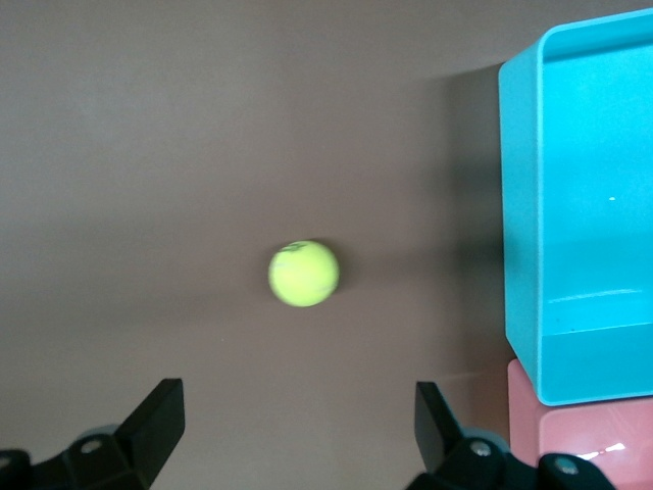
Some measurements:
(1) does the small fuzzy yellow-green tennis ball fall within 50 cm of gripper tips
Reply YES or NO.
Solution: YES
